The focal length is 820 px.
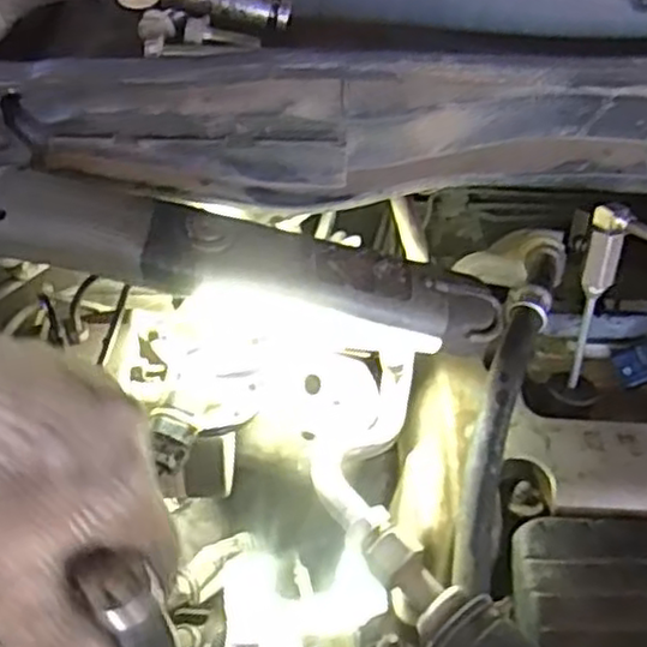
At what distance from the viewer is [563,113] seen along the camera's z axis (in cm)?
50.9

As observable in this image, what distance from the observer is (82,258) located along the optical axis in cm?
45.4

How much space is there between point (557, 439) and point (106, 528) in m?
0.331

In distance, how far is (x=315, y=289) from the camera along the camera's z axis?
474 mm

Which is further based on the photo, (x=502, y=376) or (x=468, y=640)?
(x=502, y=376)

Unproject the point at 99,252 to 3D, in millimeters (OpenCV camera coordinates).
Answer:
(-123, -39, 450)

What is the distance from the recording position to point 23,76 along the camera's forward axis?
0.488m

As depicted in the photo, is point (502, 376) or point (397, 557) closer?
point (397, 557)

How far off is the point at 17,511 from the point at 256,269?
21.7 centimetres

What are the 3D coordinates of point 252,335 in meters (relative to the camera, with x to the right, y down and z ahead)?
(-0.050, 0.008, 0.585)

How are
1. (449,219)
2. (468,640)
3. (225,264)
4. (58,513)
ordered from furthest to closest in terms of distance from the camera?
1. (449,219)
2. (225,264)
3. (468,640)
4. (58,513)

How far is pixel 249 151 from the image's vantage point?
1.636 feet

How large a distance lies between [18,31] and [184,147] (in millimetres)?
138

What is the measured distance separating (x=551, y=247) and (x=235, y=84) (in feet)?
0.887

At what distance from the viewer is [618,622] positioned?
475 millimetres

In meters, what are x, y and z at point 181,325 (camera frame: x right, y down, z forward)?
(-0.091, 0.001, 0.531)

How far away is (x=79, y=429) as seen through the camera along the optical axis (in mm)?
299

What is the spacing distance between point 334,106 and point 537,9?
14.5 cm

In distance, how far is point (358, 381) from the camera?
1.896ft

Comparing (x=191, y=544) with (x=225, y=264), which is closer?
(x=225, y=264)

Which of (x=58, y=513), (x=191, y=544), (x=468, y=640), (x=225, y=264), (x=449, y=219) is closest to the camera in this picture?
(x=58, y=513)

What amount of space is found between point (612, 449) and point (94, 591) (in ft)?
1.180

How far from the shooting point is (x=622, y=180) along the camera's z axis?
52.1 cm
